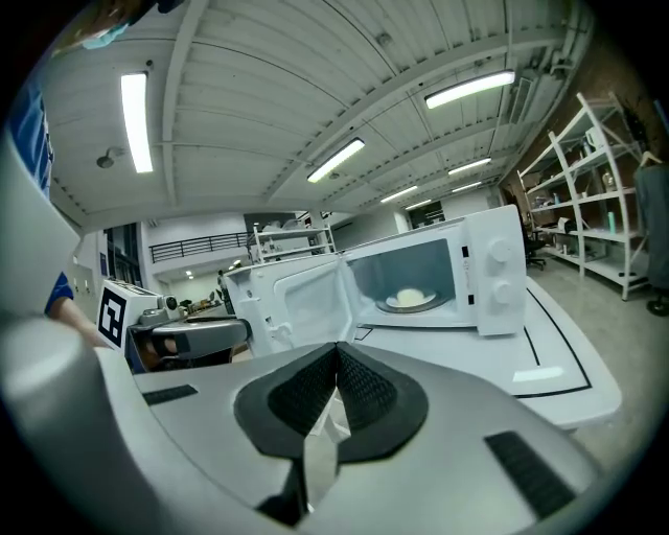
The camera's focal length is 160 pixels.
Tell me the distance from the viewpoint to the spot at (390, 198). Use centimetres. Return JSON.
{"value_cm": 448.8}

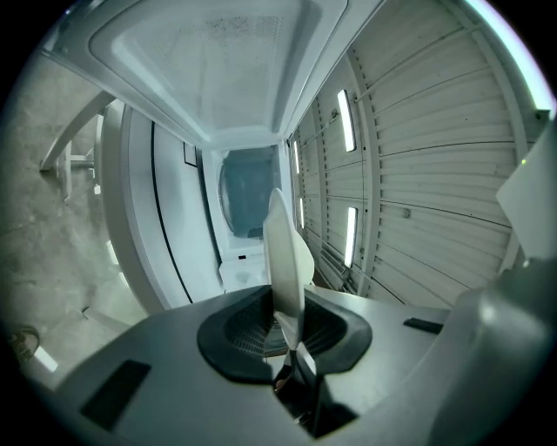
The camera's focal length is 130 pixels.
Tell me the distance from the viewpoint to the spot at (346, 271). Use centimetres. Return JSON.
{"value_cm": 293.7}

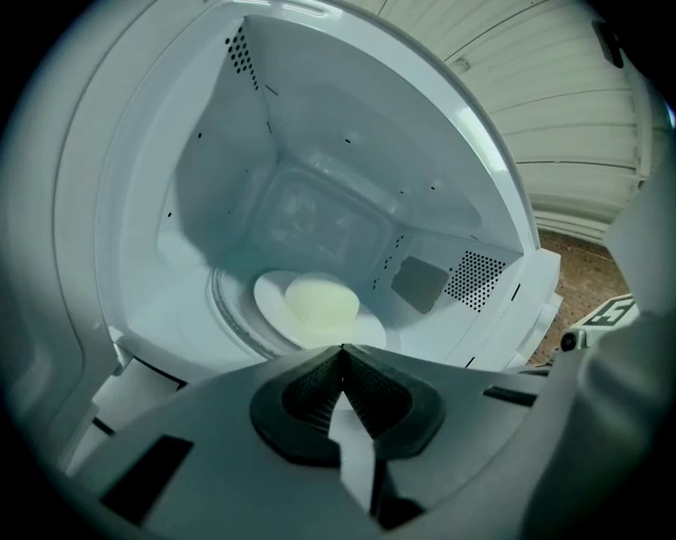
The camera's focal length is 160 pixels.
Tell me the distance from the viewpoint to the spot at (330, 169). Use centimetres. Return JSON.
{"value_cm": 23.5}

